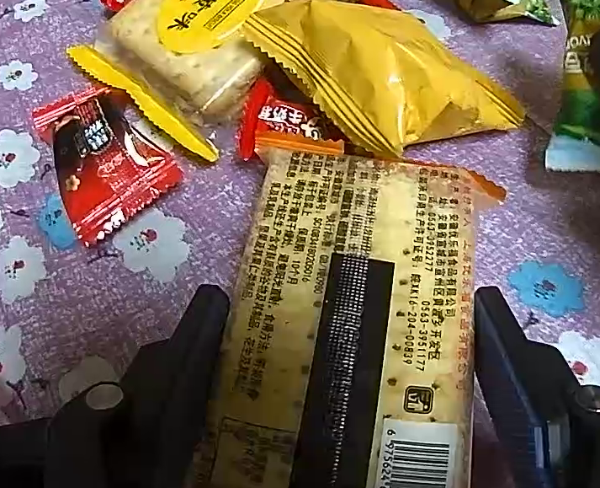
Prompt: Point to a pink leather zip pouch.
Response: pink leather zip pouch not found

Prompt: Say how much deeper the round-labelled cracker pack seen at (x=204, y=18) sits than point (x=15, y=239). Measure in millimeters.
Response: ~23 millimeters

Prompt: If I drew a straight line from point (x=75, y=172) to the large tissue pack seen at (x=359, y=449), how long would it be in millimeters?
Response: can't see any large tissue pack

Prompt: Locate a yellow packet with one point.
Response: (x=388, y=77)

